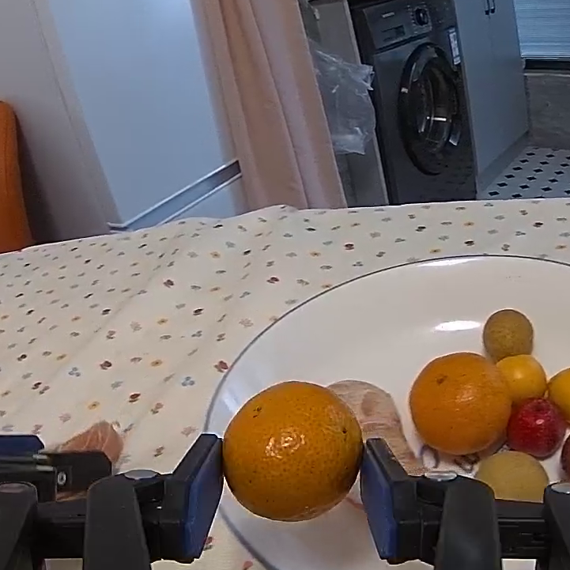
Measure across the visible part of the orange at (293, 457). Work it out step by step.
Actual span ≈ 3.3 cm
Opposite edges: (293, 381), (293, 521)
Span in the image = 521 - 381 = 140 px
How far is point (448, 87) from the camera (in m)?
1.854
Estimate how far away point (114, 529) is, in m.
0.077
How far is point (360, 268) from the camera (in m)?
0.400
